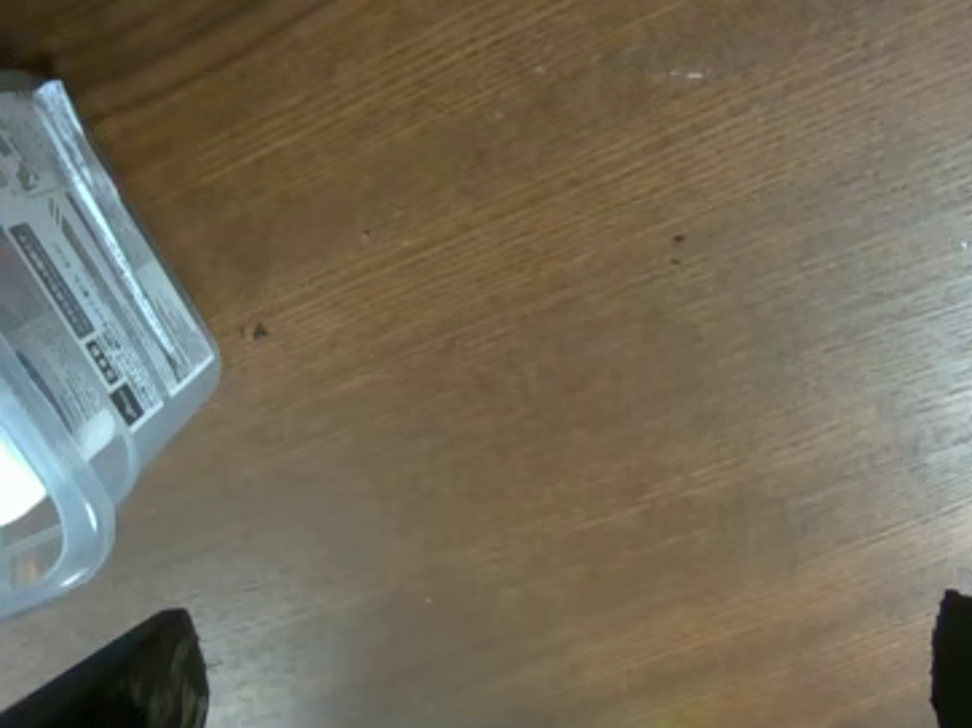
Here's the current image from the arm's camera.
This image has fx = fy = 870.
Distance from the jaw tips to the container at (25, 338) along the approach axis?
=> 10.5cm
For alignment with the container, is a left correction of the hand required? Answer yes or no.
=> Yes
